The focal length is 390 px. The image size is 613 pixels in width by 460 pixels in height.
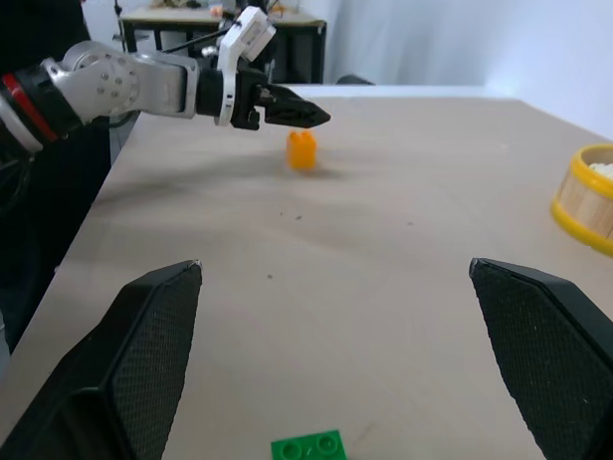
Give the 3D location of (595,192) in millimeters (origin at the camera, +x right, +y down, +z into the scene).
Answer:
(277, -36, 378)

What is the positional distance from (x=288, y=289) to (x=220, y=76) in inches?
9.14

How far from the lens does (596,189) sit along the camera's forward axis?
0.377 metres

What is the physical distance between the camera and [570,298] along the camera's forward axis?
7.3 centimetres

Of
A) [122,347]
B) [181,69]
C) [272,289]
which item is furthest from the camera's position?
[181,69]

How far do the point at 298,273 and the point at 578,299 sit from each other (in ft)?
0.803

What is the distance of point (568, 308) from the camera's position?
2.76 inches

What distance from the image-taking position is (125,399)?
6.0 cm

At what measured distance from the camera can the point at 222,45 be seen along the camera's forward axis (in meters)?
0.388

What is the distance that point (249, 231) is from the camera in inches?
14.02

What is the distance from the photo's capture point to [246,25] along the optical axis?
38.9cm

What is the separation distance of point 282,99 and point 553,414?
1.304ft

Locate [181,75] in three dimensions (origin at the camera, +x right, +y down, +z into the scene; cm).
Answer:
(-12.1, -15.0, 37.6)

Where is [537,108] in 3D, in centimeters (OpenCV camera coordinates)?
(46.6, -24.6, 79.3)

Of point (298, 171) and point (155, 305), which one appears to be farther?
point (298, 171)

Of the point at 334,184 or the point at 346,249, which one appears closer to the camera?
the point at 346,249

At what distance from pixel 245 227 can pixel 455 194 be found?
0.786 feet

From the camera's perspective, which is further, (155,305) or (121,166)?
(121,166)

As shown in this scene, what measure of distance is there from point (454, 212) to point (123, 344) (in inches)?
15.48

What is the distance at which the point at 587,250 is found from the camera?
1.195 ft

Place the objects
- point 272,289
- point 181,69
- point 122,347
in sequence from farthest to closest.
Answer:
point 181,69 → point 272,289 → point 122,347

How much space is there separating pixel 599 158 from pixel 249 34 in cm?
41.5

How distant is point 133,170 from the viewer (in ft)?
1.448
